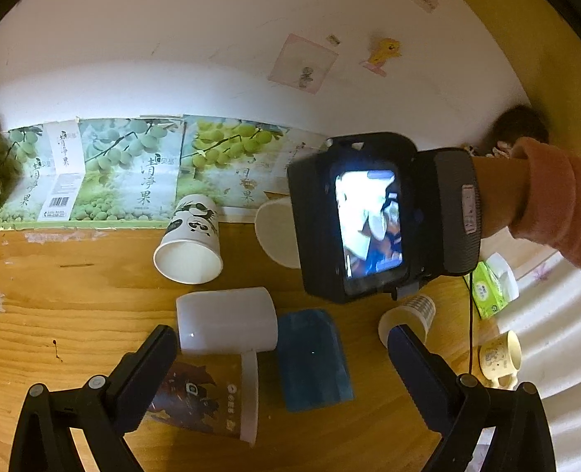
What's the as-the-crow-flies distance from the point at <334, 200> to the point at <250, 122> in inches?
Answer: 10.0
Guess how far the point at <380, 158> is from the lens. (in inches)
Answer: 5.3
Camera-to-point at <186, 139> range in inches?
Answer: 12.6
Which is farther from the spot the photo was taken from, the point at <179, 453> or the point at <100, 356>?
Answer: point at <100, 356>
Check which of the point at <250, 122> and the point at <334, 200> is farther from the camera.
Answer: point at <250, 122>
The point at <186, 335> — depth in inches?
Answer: 7.6
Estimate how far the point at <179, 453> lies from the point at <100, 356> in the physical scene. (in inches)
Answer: 4.9
